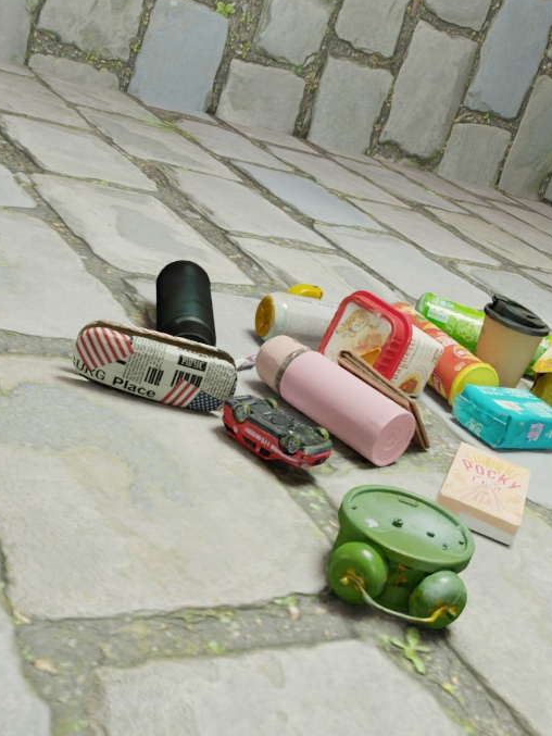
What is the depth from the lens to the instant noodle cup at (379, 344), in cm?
123.9
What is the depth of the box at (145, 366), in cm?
98.7
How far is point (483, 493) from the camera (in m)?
1.02
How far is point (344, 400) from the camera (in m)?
1.06
